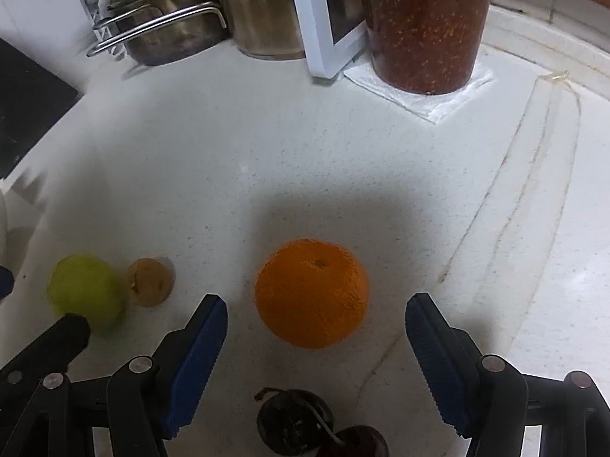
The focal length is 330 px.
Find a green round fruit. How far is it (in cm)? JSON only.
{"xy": [85, 286], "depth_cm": 13.7}
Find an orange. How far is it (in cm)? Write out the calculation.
Position in the image: (312, 288)
Endpoints: (256, 280), (366, 308)
Size in the image = √((366 − 256)² + (308 − 280)²) = 114 px
True size ≈ 4.6 cm
Distance = focal length × true size ÷ size in the image = 330 × 4.6 ÷ 114 = 13.3 cm
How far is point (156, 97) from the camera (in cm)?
30.4
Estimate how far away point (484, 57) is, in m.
0.264
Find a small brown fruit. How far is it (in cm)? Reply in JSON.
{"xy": [150, 279], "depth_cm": 15.4}
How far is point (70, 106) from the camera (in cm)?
35.1
